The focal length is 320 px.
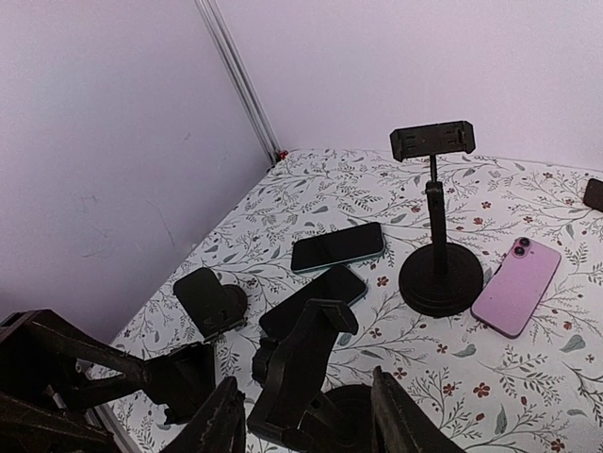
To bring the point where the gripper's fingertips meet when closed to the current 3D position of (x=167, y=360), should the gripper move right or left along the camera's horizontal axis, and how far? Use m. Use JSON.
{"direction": "left", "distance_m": 0.153}

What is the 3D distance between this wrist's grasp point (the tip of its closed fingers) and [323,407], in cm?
15.0

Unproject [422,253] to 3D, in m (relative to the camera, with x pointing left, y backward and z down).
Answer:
(-0.161, -0.410, 0.039)

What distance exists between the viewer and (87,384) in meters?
0.15

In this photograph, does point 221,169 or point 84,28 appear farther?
point 221,169

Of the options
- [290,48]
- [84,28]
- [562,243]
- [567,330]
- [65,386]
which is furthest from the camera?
[290,48]

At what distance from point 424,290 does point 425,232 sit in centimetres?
11.8

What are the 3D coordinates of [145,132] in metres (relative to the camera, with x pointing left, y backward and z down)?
(0.320, -0.585, -0.187)

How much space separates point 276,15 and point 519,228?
602 mm

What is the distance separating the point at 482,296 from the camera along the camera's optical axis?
0.34 metres

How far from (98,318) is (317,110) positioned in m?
0.66

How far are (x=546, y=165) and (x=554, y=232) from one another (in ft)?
0.57

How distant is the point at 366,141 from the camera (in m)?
0.68

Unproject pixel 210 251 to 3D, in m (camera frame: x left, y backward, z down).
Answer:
(0.180, -0.612, 0.053)

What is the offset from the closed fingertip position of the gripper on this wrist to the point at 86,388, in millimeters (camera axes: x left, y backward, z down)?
(129, -50, 45)

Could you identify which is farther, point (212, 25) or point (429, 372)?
point (212, 25)

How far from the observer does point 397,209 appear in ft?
1.69

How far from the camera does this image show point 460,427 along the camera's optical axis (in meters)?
0.24

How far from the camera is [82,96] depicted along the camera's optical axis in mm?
465

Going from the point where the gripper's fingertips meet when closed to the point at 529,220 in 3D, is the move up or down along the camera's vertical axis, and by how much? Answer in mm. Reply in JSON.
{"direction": "up", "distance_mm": 58}

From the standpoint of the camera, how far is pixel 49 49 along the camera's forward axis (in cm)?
38.9

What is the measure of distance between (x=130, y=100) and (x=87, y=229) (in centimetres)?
26.6

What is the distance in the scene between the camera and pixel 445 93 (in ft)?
1.66

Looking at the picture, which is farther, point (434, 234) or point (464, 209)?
point (464, 209)

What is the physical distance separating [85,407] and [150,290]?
537 millimetres

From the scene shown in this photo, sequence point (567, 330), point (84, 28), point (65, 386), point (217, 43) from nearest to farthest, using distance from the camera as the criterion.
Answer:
point (65, 386) < point (567, 330) < point (84, 28) < point (217, 43)

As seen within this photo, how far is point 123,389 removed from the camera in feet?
0.48
